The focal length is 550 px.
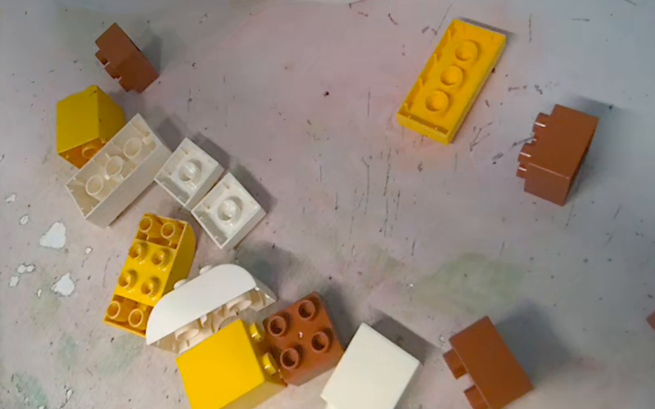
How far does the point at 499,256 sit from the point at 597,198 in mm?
53

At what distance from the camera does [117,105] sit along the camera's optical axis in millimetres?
371

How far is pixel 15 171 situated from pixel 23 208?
0.032 meters

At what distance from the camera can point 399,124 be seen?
32.1 cm

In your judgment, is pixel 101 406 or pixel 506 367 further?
pixel 101 406

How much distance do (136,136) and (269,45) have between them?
105 millimetres

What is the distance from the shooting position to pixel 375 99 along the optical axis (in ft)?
1.086

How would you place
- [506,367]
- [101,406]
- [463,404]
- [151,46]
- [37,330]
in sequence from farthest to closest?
1. [151,46]
2. [37,330]
3. [101,406]
4. [463,404]
5. [506,367]

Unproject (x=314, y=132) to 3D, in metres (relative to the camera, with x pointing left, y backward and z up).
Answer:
(0.009, -0.334, 0.041)

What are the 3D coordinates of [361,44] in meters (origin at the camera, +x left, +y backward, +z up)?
(-0.020, -0.347, 0.093)

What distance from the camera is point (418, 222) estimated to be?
0.981 ft

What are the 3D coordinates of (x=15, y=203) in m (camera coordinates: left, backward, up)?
(0.223, -0.376, 0.000)

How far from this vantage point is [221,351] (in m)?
0.267

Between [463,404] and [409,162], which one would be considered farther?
[409,162]

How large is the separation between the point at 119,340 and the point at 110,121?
0.433 feet

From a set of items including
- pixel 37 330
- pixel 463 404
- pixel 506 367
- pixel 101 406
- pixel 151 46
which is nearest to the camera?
pixel 506 367

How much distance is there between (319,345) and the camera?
0.883ft

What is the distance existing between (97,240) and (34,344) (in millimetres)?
70

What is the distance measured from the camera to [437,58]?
0.317 metres

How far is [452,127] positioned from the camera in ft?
0.978

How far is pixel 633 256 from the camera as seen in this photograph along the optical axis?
10.59 inches

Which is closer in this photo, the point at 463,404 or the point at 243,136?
the point at 463,404

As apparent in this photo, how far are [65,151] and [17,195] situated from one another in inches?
2.70
